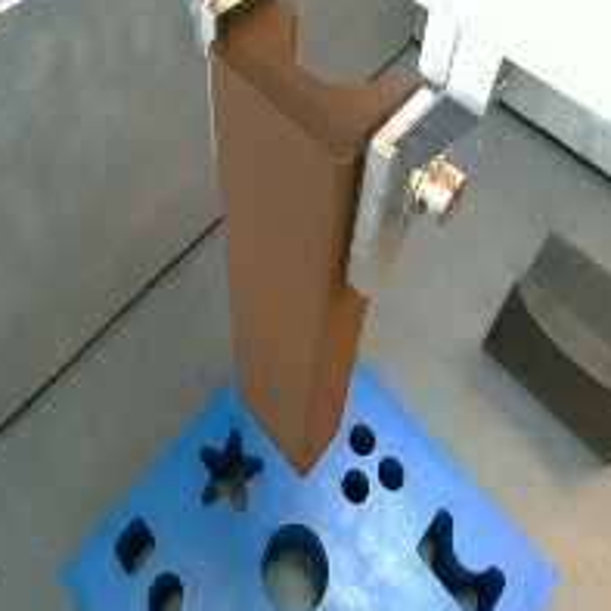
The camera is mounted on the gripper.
The camera sees the point at (289, 420) at a depth of 200 millimetres.
The point at (13, 302) sits 376 millimetres from the camera.
Seen from the camera, the point at (88, 190) lies at a depth of 405 millimetres.
